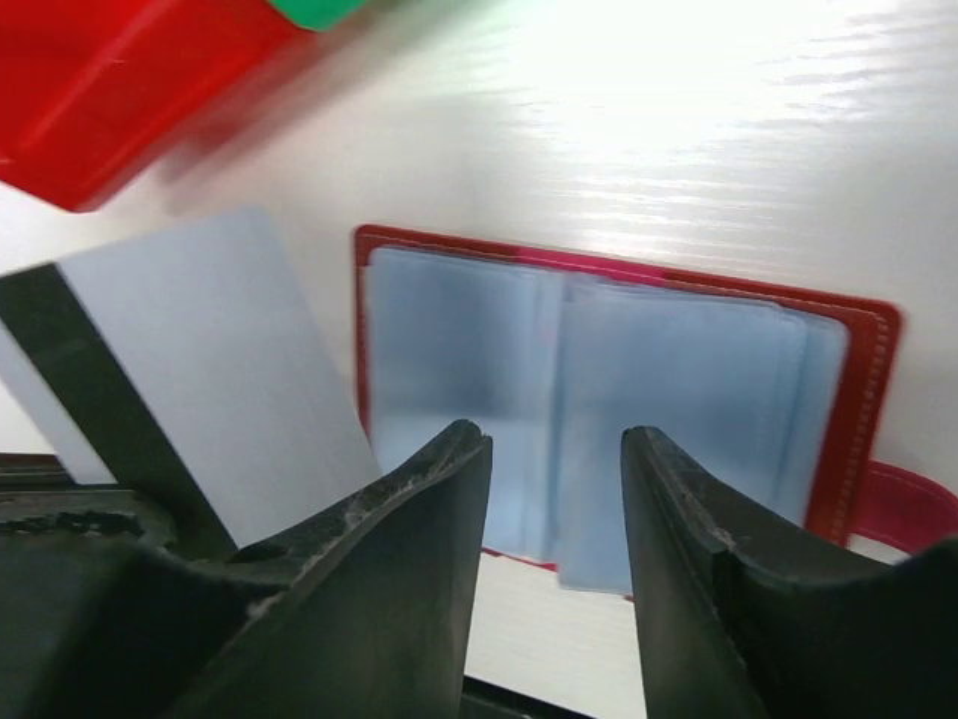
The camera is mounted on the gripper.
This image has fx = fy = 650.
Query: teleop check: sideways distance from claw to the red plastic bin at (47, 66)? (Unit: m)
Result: 0.166 m to the left.
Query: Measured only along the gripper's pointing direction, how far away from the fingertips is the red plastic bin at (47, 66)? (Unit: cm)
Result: 12.3 cm.
